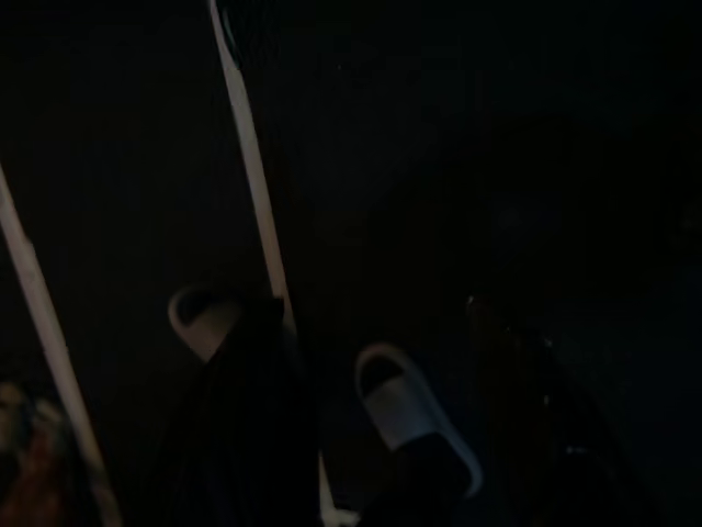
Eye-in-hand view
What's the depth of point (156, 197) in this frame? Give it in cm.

53.2 cm

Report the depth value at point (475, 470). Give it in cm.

49.8 cm

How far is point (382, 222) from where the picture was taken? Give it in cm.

44.4 cm

